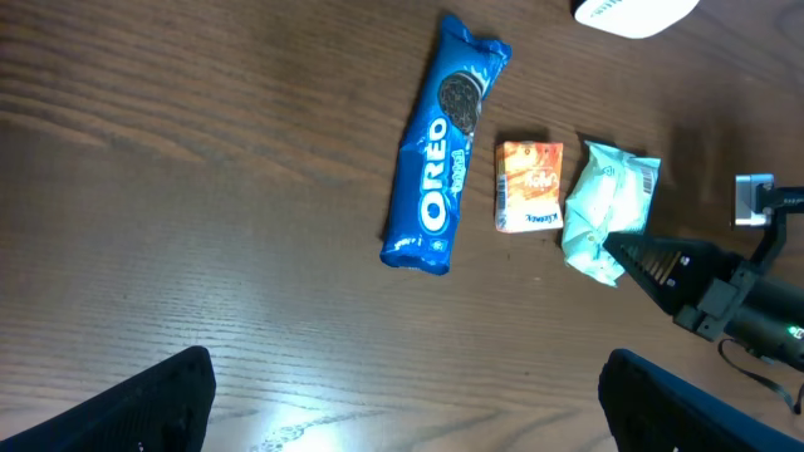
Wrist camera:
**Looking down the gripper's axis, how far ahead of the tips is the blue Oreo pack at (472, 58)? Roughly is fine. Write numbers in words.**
twenty-six centimetres

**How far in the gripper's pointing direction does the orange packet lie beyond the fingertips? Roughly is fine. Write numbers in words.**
twenty-five centimetres

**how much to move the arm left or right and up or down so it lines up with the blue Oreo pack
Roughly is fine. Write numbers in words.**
right by five centimetres, up by five centimetres

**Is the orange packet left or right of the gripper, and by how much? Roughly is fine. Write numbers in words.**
right by ten centimetres

